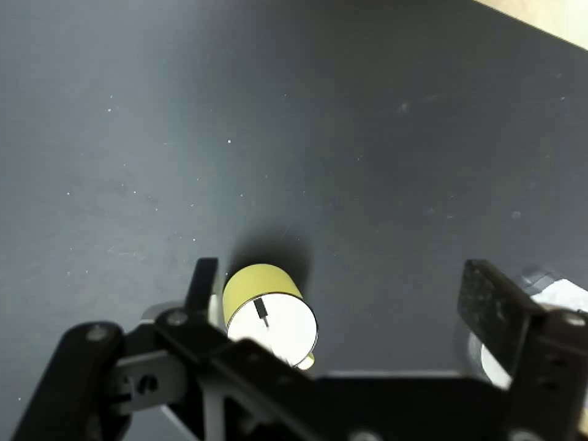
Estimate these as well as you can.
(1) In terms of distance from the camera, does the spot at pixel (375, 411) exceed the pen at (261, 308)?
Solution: no
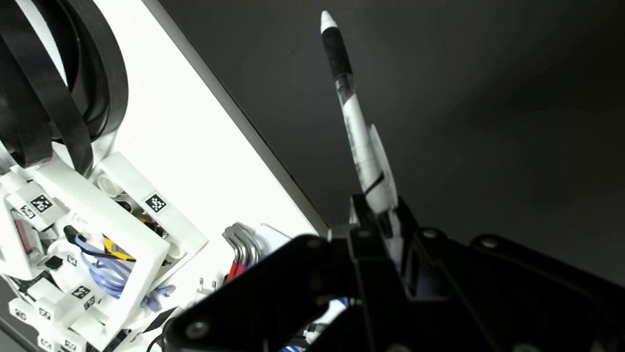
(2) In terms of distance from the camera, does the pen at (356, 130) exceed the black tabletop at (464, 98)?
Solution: no
